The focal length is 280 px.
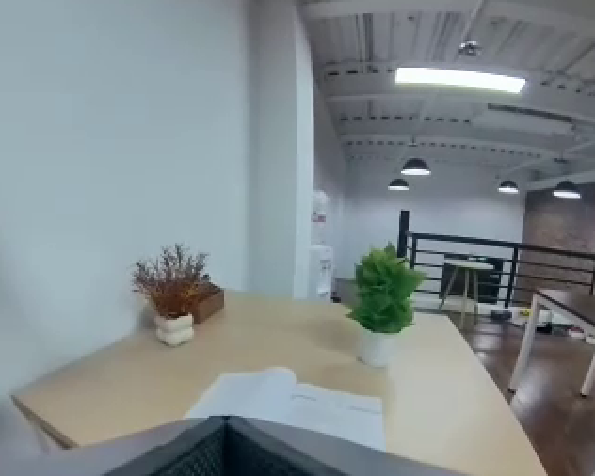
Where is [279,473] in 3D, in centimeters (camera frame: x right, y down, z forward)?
(-0.2, 7.0, 7.0)

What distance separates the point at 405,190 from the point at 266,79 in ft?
14.635

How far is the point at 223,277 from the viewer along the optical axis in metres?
1.372

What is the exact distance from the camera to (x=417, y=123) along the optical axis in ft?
16.458

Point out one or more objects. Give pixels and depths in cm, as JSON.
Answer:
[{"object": "book", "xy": [292, 401], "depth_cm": 48.5}]

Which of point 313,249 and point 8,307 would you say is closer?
point 8,307

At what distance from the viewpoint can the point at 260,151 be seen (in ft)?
5.663

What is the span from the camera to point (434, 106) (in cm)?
430.0

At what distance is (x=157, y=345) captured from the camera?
26.88 inches

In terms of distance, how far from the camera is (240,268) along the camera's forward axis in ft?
5.160

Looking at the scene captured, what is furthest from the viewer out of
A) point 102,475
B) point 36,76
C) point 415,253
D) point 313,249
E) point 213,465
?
point 415,253

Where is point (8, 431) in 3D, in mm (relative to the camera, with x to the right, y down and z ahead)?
(-605, 411, 324)

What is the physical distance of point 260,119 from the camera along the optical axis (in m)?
1.714

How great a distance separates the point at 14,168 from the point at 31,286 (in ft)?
0.864

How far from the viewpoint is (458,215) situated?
530.0 centimetres

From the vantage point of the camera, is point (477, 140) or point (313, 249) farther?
point (477, 140)

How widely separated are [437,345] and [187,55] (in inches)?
53.66

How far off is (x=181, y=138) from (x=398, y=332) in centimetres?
96.5
